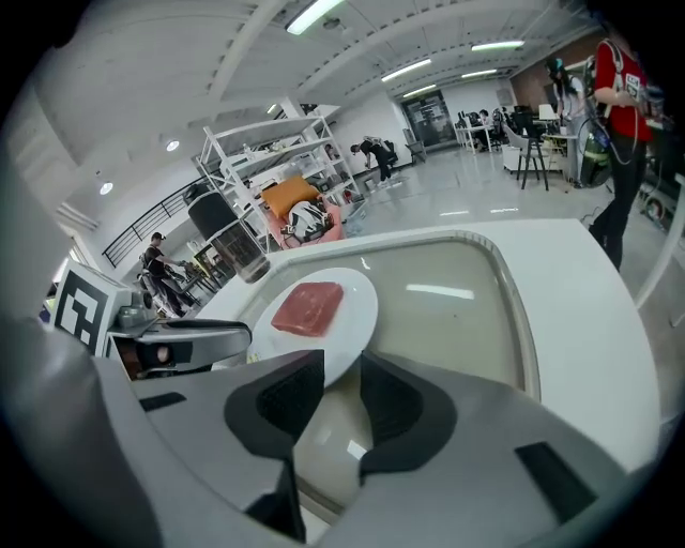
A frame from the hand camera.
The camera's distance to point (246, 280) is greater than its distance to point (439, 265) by 211 millimetres.
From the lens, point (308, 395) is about 80 millimetres away.
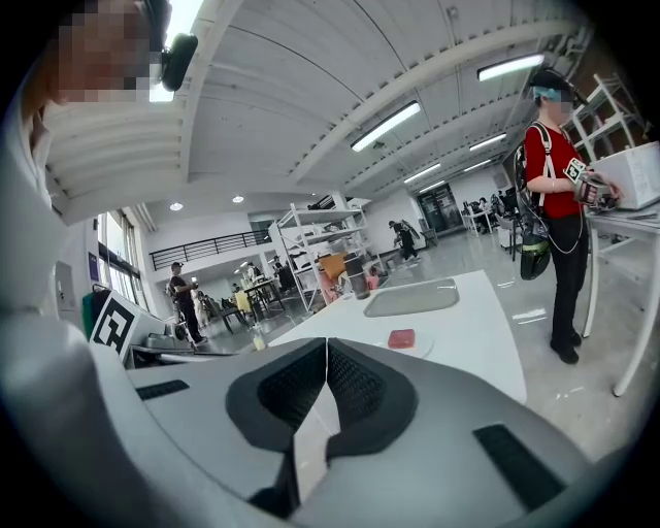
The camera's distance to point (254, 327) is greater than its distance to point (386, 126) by 973 millimetres.
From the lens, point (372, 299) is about 722 millimetres away.
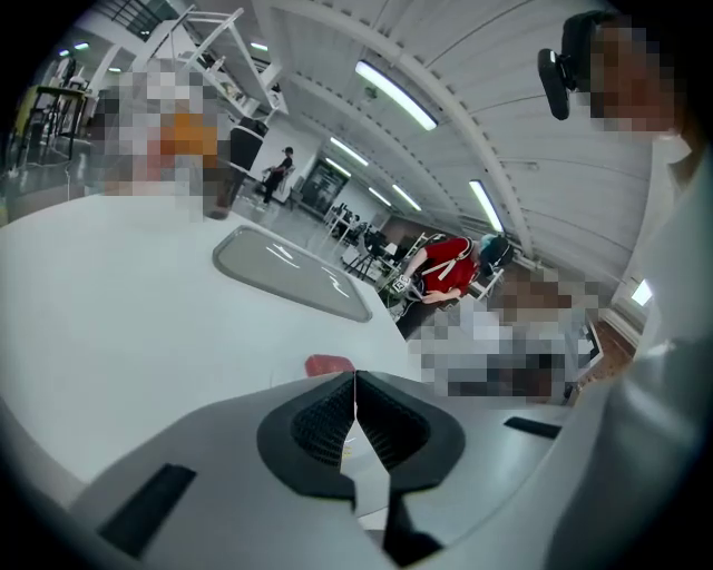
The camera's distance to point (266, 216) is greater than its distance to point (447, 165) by 698 millimetres.
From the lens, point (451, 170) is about 2562 millimetres away.
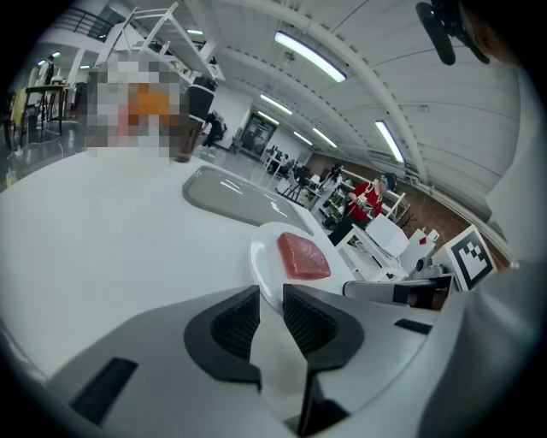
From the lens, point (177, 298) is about 95 millimetres away.
